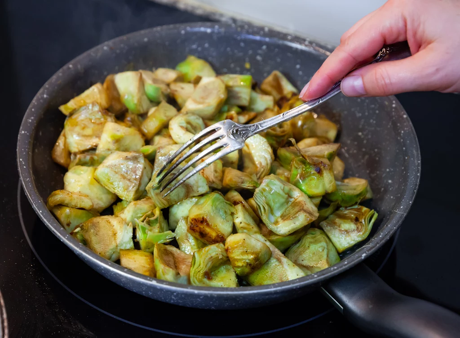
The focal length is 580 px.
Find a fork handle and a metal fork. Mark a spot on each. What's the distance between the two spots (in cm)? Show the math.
Fork handle: pixel (334, 90), depth ≈ 37.4 cm
Metal fork: pixel (241, 133), depth ≈ 37.4 cm
Difference across the image ≈ 6.6 cm
Depth difference = 37.4 − 37.4 = 0.0 cm
Straight-line distance = √(difference across the image² + depth difference²) = √(6.6² + 0.0²) = 6.6 cm
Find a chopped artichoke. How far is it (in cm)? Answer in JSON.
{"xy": [283, 206], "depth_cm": 36.9}
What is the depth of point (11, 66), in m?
0.496
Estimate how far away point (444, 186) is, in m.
0.440
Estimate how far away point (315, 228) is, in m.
0.383
